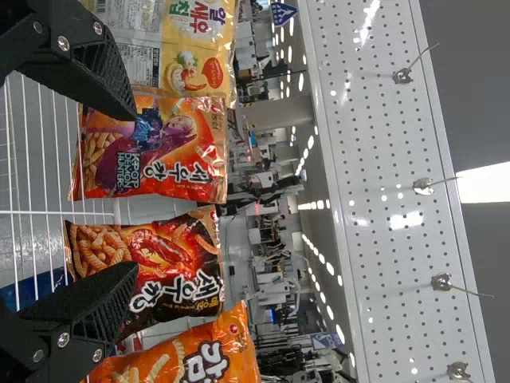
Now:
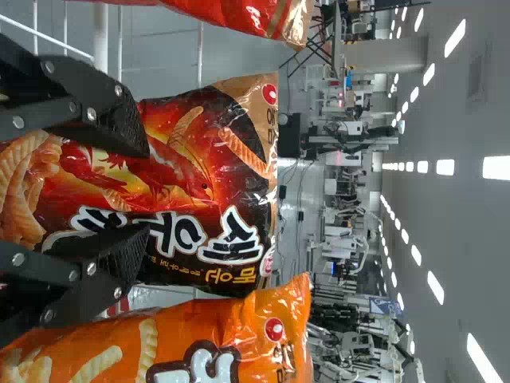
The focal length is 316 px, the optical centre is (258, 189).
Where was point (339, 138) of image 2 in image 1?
[254, 193]
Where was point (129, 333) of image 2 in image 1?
[169, 347]
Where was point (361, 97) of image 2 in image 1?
[266, 150]
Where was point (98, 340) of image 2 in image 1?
[155, 353]
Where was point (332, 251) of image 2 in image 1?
[268, 299]
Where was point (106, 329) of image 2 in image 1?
[157, 348]
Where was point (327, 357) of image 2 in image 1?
out of view
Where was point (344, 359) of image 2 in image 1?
out of view
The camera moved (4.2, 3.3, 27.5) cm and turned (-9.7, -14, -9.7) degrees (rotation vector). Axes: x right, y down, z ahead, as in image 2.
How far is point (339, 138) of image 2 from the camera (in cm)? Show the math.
In image 1: (254, 193)
Lens distortion: small
Without the rotation = (254, 193) rotated by (9.7, 14, 9.7) degrees = (337, 144)
Shift in y = 144 − 138 = 6 px, too small to triangulate
Depth by eye ≈ 402.8 cm
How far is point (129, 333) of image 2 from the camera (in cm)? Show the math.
In image 1: (169, 347)
Lens distortion: small
Without the rotation = (169, 347) rotated by (9.7, 14, 9.7) degrees = (233, 271)
Shift in x = 233 − 129 = 104 px
Pixels from centre = 233 − 258 = -25 px
Depth = (focal length × move right − pixels from centre × move ahead) / shift = (316 × 4.2 − (-25) × 27.5) / 104 = (1327.2 − (-687.5)) / 104 = 2014.7 / 104 = 19.4 cm
